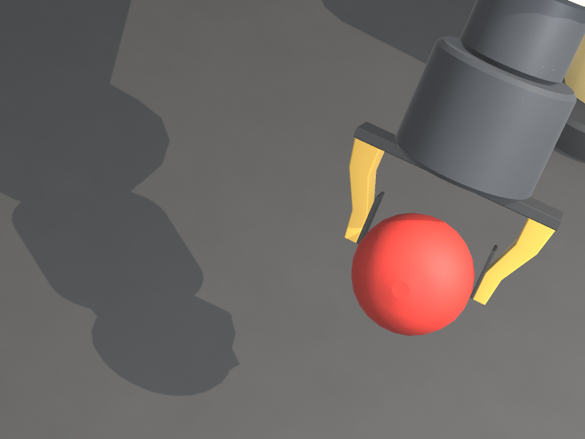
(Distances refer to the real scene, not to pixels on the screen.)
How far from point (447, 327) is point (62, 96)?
1.179 feet

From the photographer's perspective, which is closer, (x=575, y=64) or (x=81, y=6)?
(x=575, y=64)

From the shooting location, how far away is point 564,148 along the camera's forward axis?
3.017 feet

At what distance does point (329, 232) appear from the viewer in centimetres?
84.0

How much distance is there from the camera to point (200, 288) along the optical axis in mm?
791

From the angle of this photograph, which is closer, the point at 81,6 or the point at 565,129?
the point at 565,129

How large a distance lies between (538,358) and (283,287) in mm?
185

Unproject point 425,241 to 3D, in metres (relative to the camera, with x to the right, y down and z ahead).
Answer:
(0.069, 0.012, 0.582)

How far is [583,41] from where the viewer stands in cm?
89.6

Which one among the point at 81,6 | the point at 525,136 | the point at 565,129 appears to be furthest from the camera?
the point at 81,6

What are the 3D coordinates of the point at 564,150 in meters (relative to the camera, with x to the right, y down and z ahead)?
(0.222, -0.056, 0.921)

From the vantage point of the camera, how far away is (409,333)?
0.60 metres

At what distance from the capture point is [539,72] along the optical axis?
21.60 inches

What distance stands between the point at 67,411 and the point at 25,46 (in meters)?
0.36

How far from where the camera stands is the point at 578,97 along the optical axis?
3.014 feet

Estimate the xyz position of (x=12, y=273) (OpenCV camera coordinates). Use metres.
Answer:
(-0.194, 0.037, 0.781)

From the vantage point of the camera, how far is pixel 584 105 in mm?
915

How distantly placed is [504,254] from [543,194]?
318mm

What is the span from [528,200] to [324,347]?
23.1cm

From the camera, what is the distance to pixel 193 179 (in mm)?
860

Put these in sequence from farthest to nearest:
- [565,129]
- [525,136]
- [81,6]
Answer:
[81,6]
[565,129]
[525,136]

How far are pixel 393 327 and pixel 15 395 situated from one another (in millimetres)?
266

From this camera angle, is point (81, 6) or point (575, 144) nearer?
point (575, 144)
